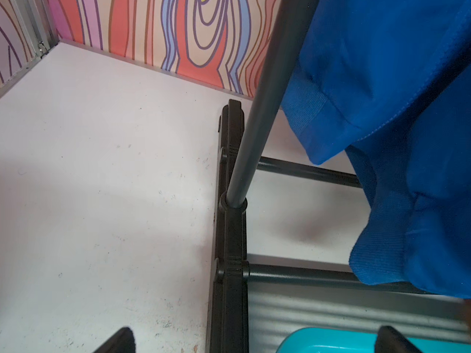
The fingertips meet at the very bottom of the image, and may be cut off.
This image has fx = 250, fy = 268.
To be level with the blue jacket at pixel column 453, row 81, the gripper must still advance 9.5 cm.
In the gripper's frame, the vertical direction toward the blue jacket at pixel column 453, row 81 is up.
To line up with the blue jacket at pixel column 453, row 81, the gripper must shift right.
